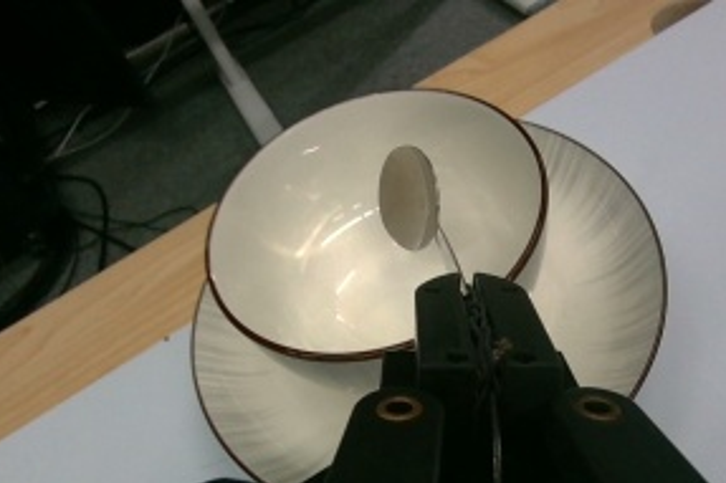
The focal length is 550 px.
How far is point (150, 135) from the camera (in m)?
1.529
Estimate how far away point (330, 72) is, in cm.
147.4
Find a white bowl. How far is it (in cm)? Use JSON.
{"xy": [314, 279], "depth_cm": 21.5}
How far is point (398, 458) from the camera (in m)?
0.065
